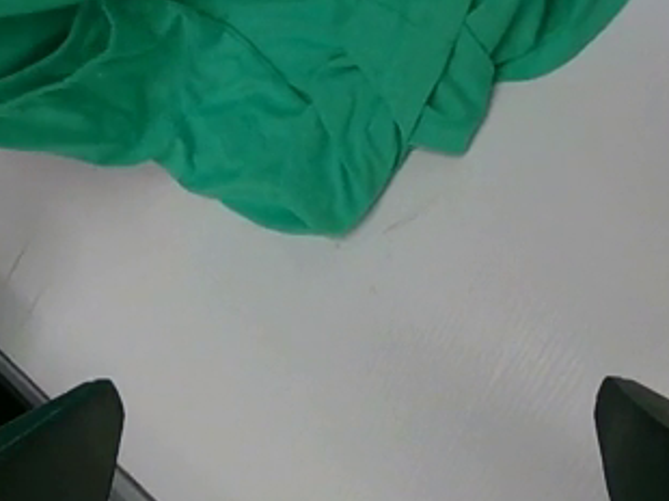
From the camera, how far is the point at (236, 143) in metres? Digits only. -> 0.55
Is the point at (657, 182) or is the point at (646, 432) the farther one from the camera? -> point at (657, 182)
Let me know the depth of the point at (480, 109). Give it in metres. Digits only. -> 0.49
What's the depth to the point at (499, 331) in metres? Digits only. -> 0.46
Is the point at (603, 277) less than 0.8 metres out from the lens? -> yes
